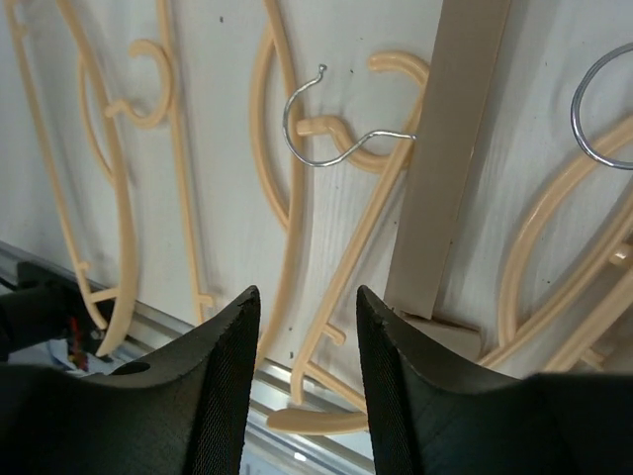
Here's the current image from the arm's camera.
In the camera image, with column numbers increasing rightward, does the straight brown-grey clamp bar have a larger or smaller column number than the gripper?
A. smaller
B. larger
B
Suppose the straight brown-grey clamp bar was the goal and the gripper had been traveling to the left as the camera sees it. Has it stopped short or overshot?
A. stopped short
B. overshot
B
